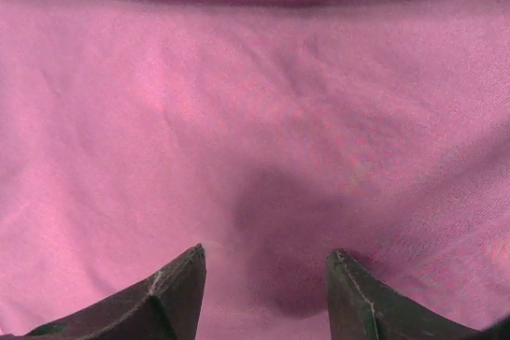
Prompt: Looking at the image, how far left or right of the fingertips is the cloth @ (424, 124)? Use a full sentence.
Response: For the fingers to line up with the cloth @ (424, 124), the hand should shift 5.7 cm to the right.

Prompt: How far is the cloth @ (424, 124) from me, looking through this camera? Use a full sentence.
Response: As far as I can tell, the cloth @ (424, 124) is 14.1 cm from the camera.

